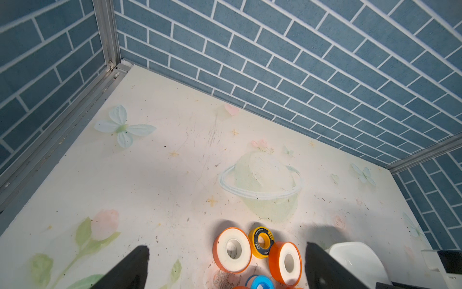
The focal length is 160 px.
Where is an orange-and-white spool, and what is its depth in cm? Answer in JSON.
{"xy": [231, 244], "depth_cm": 33.0}
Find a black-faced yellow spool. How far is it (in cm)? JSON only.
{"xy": [260, 236], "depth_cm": 35.7}
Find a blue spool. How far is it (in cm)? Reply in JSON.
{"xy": [262, 280], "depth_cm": 29.9}
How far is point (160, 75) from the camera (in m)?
0.49
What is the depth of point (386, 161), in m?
0.76
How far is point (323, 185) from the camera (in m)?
0.53
